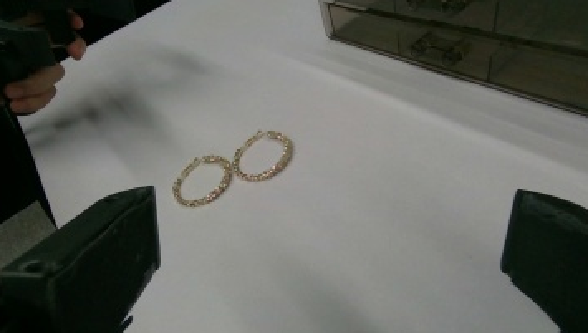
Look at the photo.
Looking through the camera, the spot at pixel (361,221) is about 0.193m away.
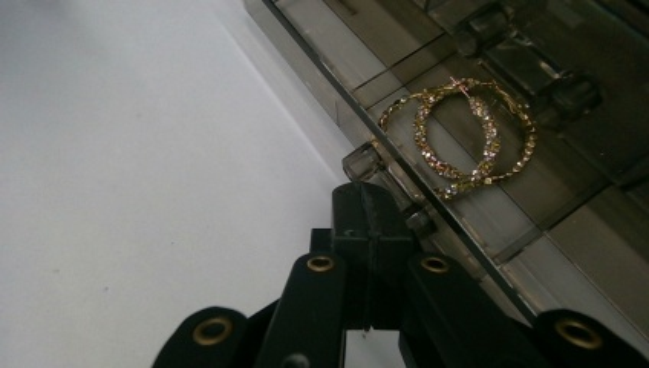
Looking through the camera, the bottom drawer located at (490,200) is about 0.119m away.
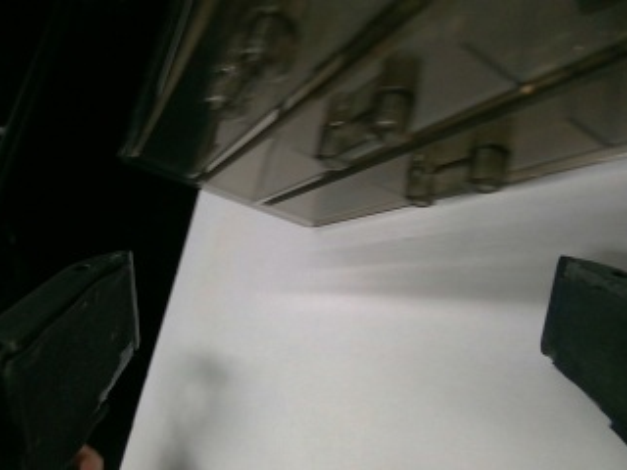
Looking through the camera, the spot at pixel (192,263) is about 0.480m away.
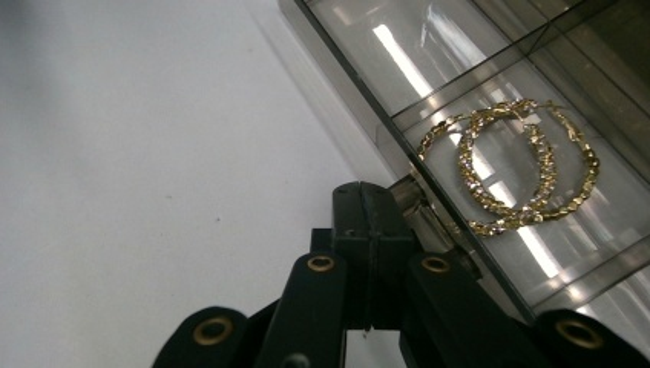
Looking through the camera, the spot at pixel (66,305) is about 0.121m away.
